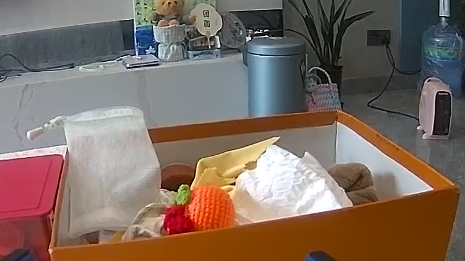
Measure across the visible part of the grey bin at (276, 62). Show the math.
True size ≈ 24.1 cm
Edge pixels: (247, 77), (304, 77)
Size in pixels = 304 - 247 = 57 px
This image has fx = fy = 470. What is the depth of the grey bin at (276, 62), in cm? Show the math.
Distance = focal length * true size / size in pixels = 470 * 24.1 / 57 = 198.7 cm
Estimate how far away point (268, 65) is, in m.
1.85
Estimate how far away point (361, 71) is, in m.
2.47
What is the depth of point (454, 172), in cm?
145.0
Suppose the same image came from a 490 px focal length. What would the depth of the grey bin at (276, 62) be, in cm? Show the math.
Distance = focal length * true size / size in pixels = 490 * 24.1 / 57 = 207.2 cm
